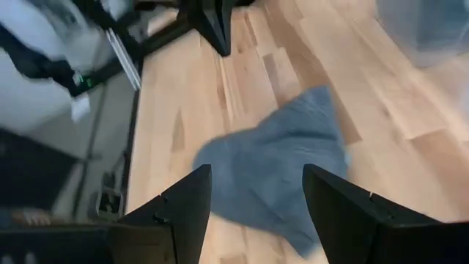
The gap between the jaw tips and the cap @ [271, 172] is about 16.1 cm.
